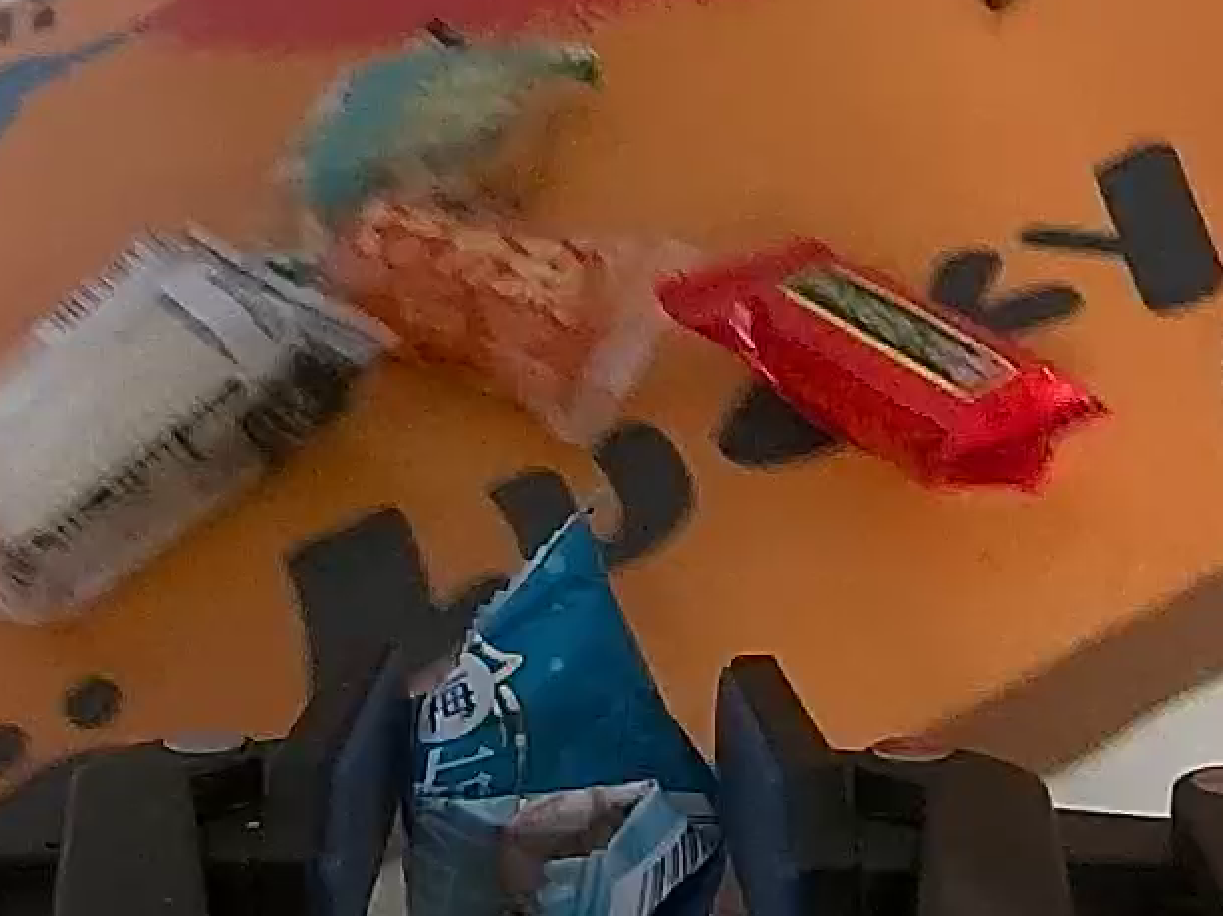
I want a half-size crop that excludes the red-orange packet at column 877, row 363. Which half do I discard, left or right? Right
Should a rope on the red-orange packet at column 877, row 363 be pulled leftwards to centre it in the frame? Yes
